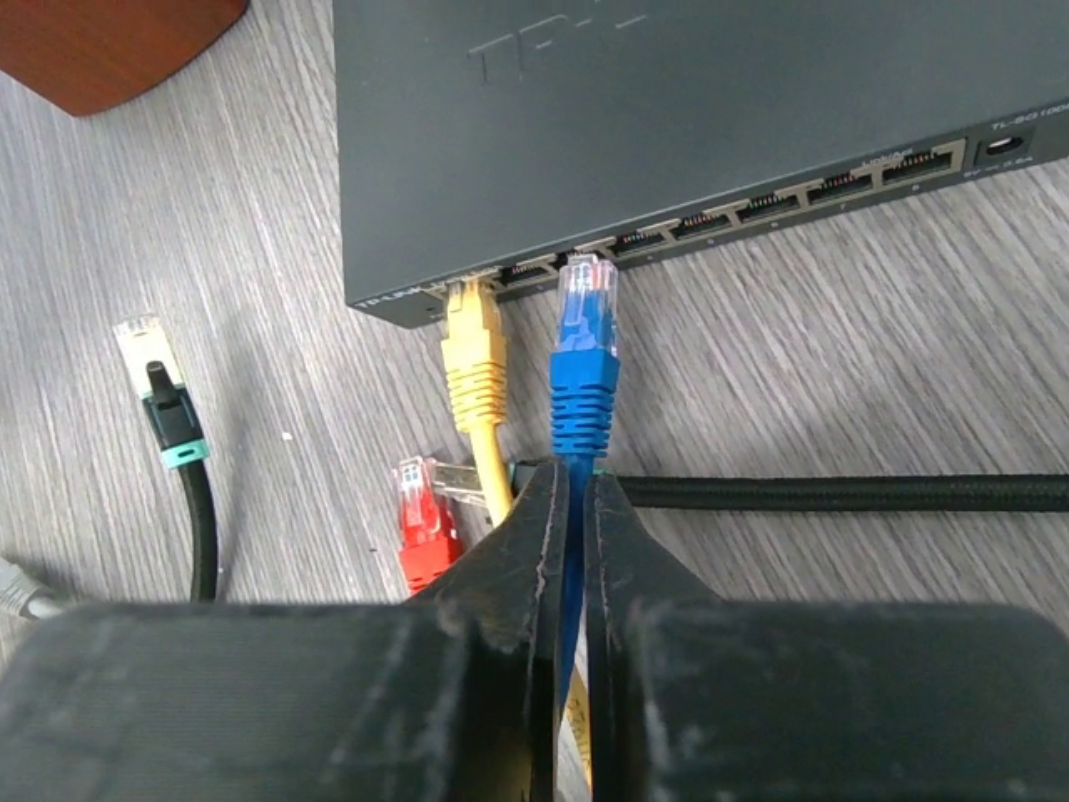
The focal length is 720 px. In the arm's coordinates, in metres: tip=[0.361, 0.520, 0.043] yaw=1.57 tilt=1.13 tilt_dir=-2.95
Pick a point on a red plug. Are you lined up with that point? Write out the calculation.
Red plug: at (433, 547)
Spot straight below the gripper: (613, 493)
Offset right in the picture ~ -0.044 m
Offset up in the picture ~ -0.012 m
Picture right, in the arm's axes = (cos(yaw), sin(yaw)) = (cos(1.57), sin(1.57)) = (0.001, 1.000)
Picture up, in the arm's axes = (-sin(yaw), cos(yaw)) = (-1.000, 0.001)
Move = offset right * picture right + offset up * picture up = -0.044 * (0.001, 1.000) + (-0.012) * (-1.000, 0.001) = (0.012, -0.044) m
Goal = tip + move = (0.361, 0.520) + (0.012, -0.044) = (0.373, 0.476) m
Length of the move = sqrt(0.012**2 + (-0.044)**2) = 0.046 m
Lined up (within 0.02 m)? 0.046 >= 0.02, so no
